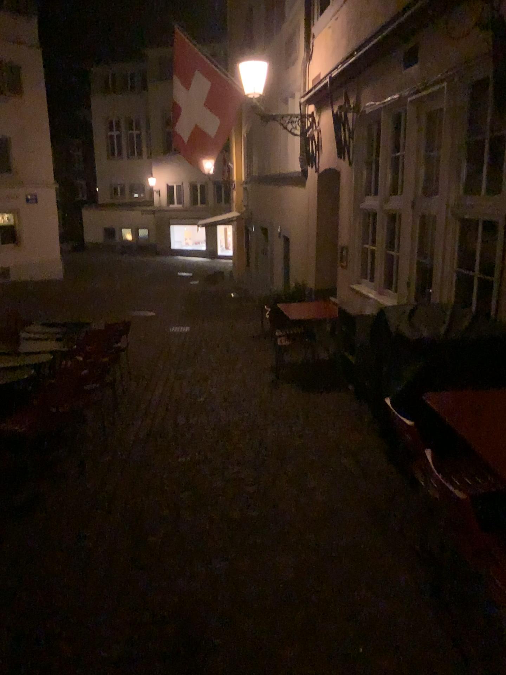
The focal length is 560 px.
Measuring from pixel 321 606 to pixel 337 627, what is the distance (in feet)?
0.46

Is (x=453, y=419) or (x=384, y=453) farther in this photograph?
(x=384, y=453)

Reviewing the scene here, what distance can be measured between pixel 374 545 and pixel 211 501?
1.03 meters

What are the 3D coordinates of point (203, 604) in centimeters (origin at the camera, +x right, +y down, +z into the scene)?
(-21, 119, 243)

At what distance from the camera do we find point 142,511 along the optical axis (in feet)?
10.9

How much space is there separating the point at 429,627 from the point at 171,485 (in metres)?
1.88

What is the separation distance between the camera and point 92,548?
9.61 feet

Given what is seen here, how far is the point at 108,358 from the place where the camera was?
4.59 m

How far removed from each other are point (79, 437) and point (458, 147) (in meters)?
3.90

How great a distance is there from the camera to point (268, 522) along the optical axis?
3111 mm

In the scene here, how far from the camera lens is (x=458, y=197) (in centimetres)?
466

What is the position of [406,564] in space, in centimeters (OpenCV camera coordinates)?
(73, 112, 267)

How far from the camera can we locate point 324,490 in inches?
137

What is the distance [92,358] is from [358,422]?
7.50 ft

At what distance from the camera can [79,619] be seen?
7.75 feet

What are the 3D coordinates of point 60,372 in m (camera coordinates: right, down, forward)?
(-1.26, 0.27, 3.69)

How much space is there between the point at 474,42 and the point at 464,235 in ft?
4.74

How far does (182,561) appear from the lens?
9.09ft

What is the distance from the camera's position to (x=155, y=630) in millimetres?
2264
